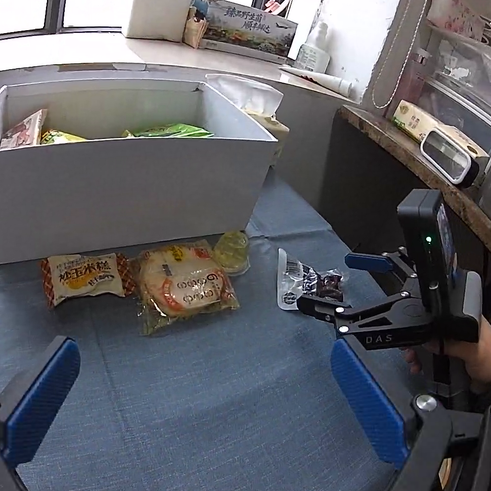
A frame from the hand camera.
**If you number the objects in this photo along a horizontal line so that the orange-and-white cake pack gets a larger number than the yellow jelly cup, do you start counting from the left or right?**
Right

**If the photo is rotated 180 degrees, on which side of the orange-and-white cake pack does the yellow jelly cup appear, right or left?**
Left

